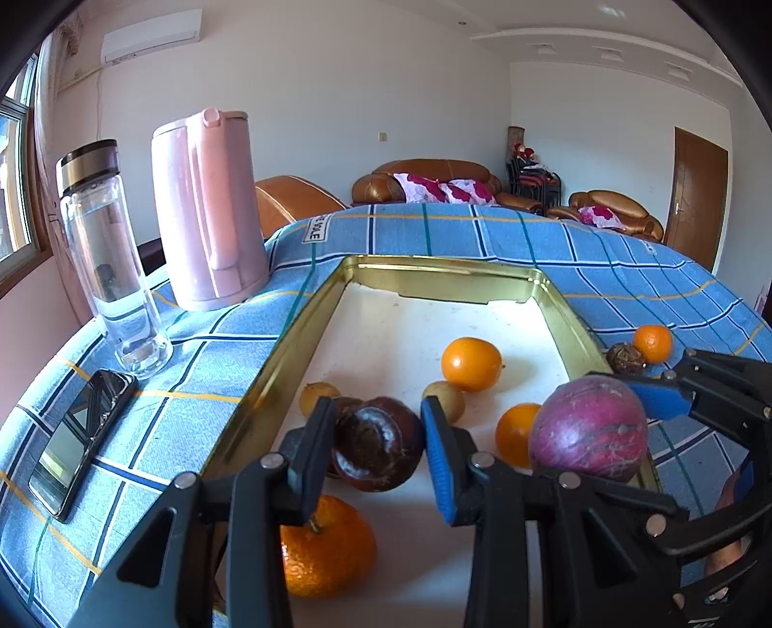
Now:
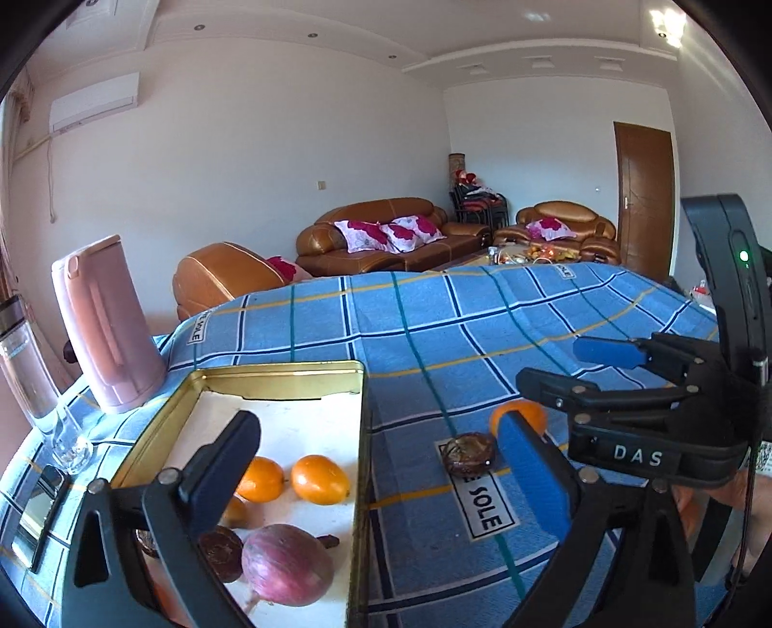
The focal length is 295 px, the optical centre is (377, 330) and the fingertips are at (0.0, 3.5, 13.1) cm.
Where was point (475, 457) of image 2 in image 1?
[637, 359]
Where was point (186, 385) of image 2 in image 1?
[338, 272]
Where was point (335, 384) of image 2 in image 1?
[508, 289]
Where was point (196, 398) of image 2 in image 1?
[342, 289]
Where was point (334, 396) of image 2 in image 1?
[501, 302]
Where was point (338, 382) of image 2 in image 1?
[512, 287]
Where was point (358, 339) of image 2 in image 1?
[495, 261]
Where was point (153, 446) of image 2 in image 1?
[307, 330]
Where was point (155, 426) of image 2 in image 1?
[311, 309]
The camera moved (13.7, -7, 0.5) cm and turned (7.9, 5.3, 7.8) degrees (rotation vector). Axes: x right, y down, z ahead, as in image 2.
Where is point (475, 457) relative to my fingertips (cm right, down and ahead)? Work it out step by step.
Match in image 1: (637, 359)
Lens distortion: too large to triangulate
Depth ≈ 19.1 cm
Right of the camera ≈ 7.1 cm
Down from the camera ≈ 9.2 cm
Offset = (right, down, depth) - fingertips = (7.1, 9.2, 19.1) - (0.0, 3.5, 13.1) = (7.1, 5.7, 6.0) cm
Would the fingertips close on that exact spot? no
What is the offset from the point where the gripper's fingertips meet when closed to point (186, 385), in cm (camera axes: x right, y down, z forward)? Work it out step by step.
Match in image 1: (338, 272)
Lens distortion: too large to triangulate
Depth ≈ 26.1 cm
Right of the camera ≈ -20.1 cm
Down from the camera ≈ 5.8 cm
Offset = (right, down, depth) - fingertips = (-20.1, 5.8, 26.1) - (0.0, 3.5, 13.1) = (-20.1, 2.3, 13.0) cm
Would the fingertips close on that exact spot? no
